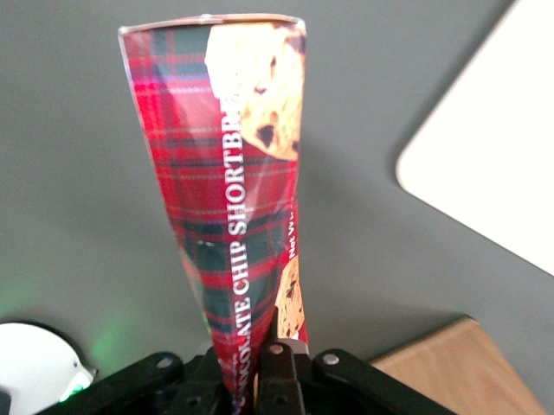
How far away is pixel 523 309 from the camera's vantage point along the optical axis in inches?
17.78

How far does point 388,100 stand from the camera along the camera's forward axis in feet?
1.102

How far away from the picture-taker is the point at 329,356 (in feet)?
0.354

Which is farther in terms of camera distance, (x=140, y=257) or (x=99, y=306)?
(x=99, y=306)

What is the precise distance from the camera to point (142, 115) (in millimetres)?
78

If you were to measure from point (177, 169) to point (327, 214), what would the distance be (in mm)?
326

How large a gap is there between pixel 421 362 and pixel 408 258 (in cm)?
14.9

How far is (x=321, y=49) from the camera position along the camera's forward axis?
31.6cm

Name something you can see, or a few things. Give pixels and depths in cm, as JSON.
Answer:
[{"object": "box", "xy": [247, 208], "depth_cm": 8.5}]

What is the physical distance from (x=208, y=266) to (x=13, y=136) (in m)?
0.389

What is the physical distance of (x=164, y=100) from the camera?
74 millimetres

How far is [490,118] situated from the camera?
0.342 m

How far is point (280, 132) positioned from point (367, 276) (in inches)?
15.00

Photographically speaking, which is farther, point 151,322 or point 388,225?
point 151,322

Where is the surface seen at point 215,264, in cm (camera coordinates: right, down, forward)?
(-1.7, 1.4, 8.8)

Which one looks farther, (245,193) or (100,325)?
(100,325)

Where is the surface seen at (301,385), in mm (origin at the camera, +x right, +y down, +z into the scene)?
(7, 54, 105)

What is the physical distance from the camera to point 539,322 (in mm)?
459
